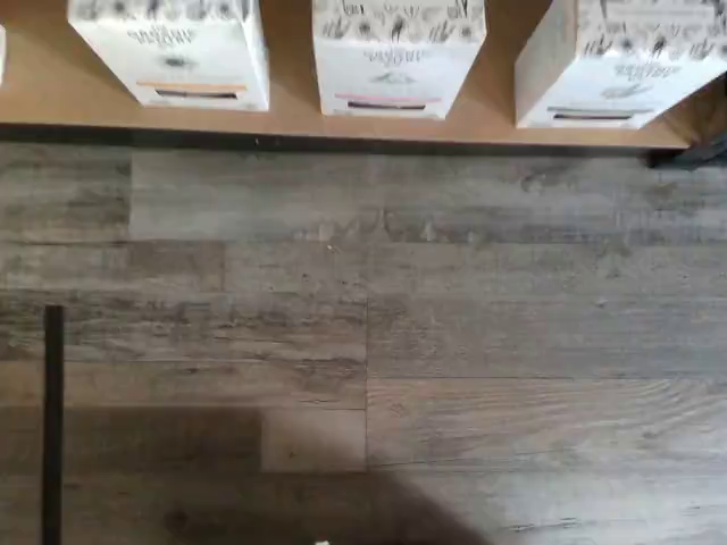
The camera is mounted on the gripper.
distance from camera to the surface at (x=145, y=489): 69.1 cm
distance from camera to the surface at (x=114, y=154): 71.6 cm
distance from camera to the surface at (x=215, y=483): 69.4 cm
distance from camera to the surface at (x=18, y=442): 68.9 cm
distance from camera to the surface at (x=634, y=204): 73.9 cm
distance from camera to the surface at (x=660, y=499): 71.6 cm
